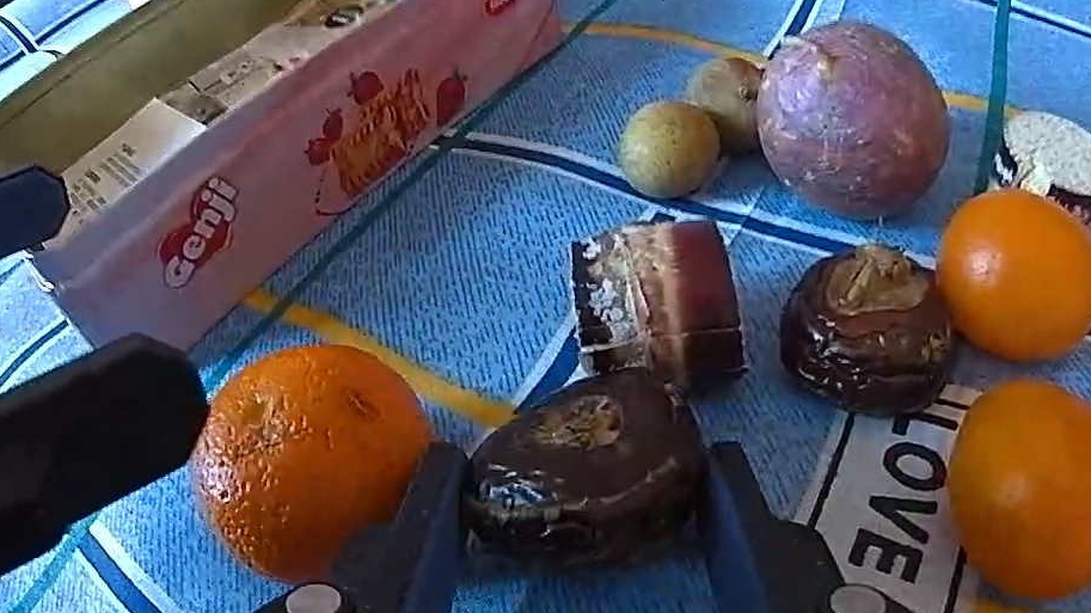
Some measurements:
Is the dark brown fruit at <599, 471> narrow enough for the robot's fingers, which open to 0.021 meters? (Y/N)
N.
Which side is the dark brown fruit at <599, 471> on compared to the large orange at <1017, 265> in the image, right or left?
Left.
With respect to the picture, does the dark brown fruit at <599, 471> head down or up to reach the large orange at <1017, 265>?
Up.
